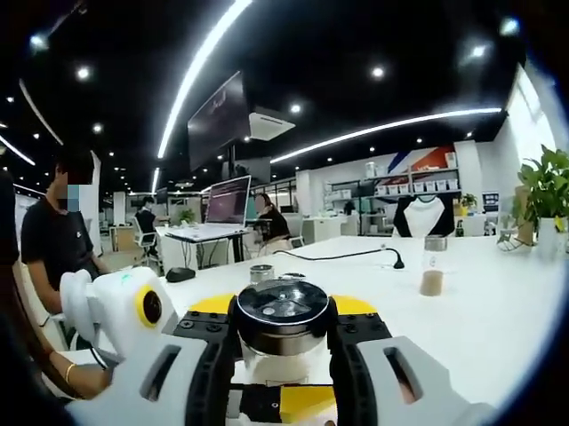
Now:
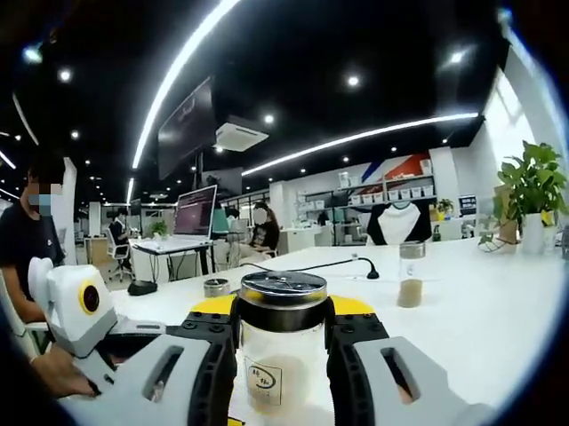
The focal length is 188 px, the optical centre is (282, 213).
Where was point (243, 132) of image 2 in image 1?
[268, 121]
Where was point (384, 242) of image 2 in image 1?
[409, 234]
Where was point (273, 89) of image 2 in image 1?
[298, 79]
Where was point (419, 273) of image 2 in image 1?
[440, 265]
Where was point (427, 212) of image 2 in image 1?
[451, 207]
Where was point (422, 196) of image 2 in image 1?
[447, 189]
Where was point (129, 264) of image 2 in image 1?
[155, 252]
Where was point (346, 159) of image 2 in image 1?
[372, 149]
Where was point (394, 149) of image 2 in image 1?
[419, 141]
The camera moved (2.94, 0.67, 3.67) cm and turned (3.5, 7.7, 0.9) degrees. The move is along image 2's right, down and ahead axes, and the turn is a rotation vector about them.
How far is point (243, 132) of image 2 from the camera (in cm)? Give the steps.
In image 1: (268, 121)
Lens distortion: too large to triangulate
Depth by eye ~ 307.0 cm
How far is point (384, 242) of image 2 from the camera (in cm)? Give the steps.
In image 1: (409, 234)
Lens distortion: too large to triangulate
Depth by eye ~ 107.7 cm
